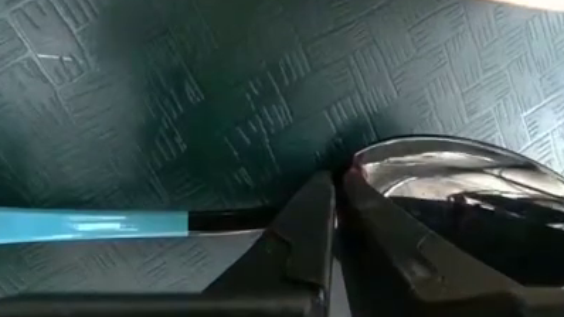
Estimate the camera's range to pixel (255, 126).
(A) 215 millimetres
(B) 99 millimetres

B

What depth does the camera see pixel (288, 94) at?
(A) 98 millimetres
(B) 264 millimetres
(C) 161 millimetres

A

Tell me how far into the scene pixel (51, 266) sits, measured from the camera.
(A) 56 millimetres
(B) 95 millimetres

B

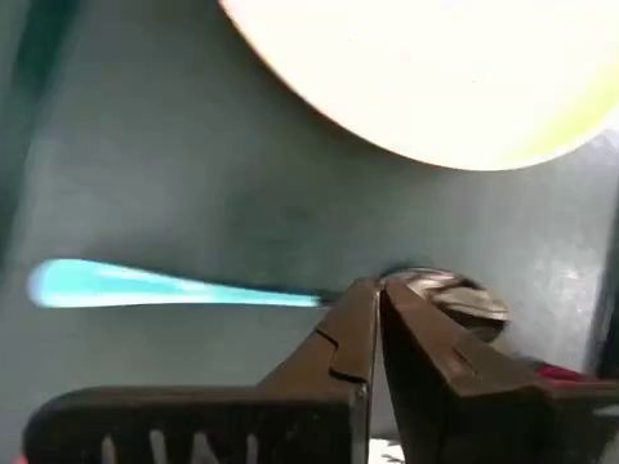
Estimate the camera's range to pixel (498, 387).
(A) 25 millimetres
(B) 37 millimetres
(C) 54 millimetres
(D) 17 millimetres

C

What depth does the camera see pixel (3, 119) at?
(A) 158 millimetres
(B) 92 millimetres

A

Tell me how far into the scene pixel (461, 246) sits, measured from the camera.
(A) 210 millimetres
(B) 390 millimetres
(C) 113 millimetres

A

